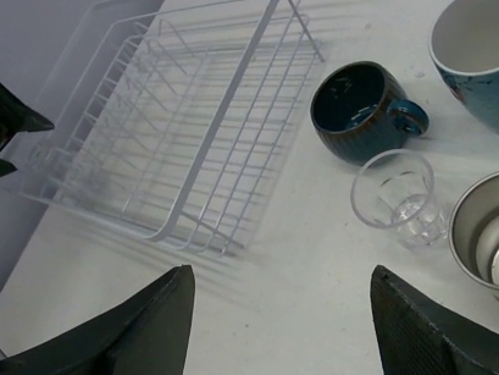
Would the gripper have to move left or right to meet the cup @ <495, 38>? Right.
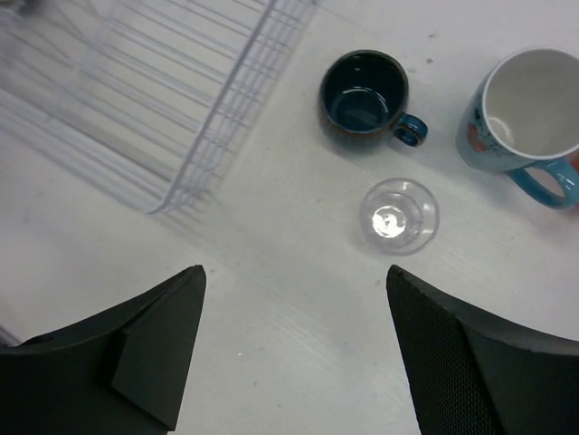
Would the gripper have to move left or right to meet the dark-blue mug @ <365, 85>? Right.
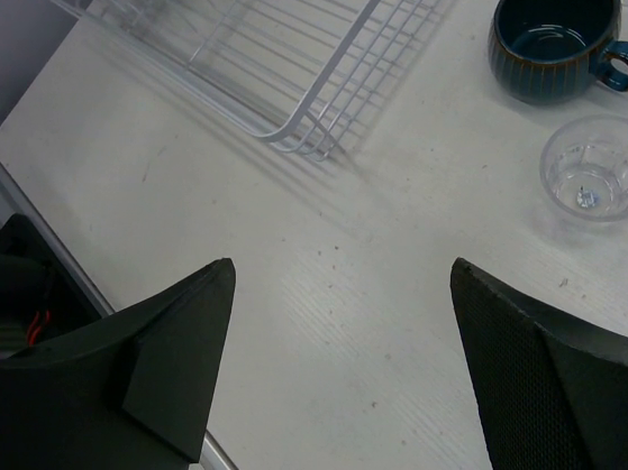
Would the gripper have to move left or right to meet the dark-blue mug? Right.
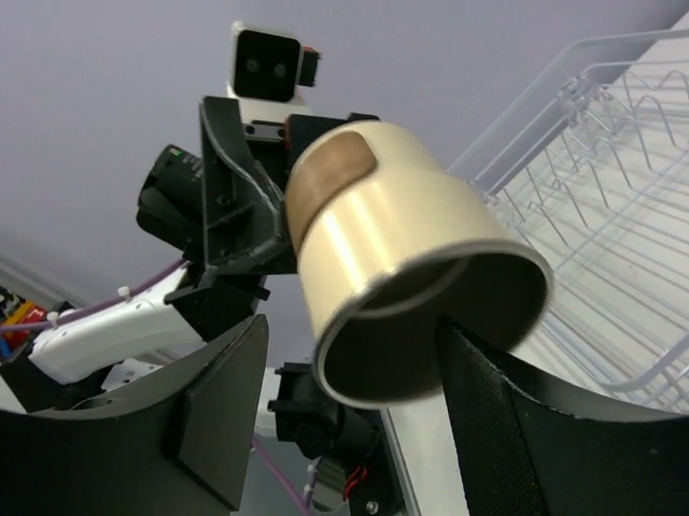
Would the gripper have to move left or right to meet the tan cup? Right.
